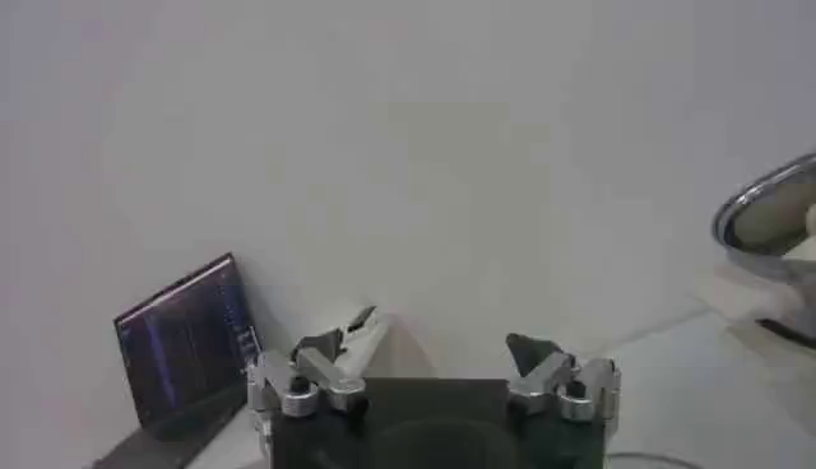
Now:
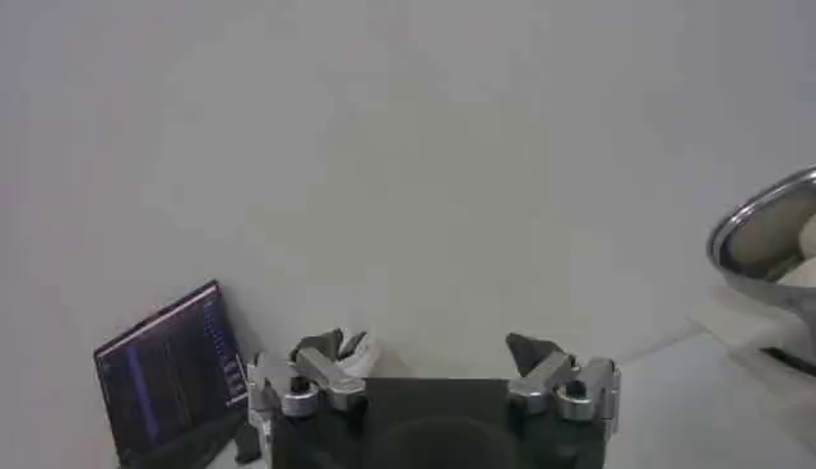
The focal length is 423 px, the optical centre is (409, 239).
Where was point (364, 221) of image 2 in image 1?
[376, 197]
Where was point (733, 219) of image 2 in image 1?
[741, 199]
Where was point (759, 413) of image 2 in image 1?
[757, 390]
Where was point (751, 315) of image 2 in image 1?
[751, 289]
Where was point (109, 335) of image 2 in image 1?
[128, 306]
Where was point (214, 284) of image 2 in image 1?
[229, 257]
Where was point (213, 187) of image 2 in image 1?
[229, 162]
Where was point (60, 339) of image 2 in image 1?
[82, 307]
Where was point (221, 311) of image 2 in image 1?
[235, 284]
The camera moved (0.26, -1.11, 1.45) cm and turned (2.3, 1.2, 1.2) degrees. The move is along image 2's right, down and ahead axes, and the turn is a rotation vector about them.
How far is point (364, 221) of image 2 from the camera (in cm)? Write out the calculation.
In image 1: (376, 197)
Lens distortion: small
Without the rotation = (376, 197) rotated by (-2.3, -1.2, -1.2) degrees = (366, 215)
Parallax in y = 215 - 221 = -6 px, too small to triangulate
Depth ≈ 74.1 cm
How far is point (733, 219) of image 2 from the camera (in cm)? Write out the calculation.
In image 1: (741, 199)
Lens distortion: small
Without the rotation = (741, 199) rotated by (-2.3, -1.2, -1.2) degrees = (725, 210)
Parallax in y = 210 - 219 = -9 px, too small to triangulate
Depth ≈ 42.4 cm
